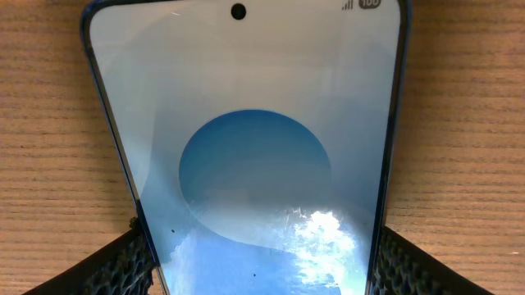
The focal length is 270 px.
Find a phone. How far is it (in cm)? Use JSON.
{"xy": [248, 85], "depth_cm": 6.9}
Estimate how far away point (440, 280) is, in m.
0.063
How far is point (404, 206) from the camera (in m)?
0.090
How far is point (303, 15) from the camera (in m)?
0.062
